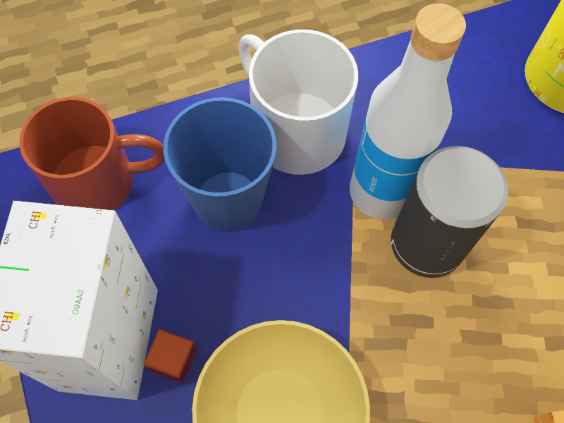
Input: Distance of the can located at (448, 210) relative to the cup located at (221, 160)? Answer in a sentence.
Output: The cup located at (221, 160) and the can located at (448, 210) are 8.5 in apart.
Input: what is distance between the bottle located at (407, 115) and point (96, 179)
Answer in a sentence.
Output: Point (96, 179) lies at a distance from the bottle located at (407, 115) of about 10.0 in.
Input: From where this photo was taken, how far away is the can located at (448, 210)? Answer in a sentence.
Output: The z-distance from the camera to the can located at (448, 210) is 18.3 in.
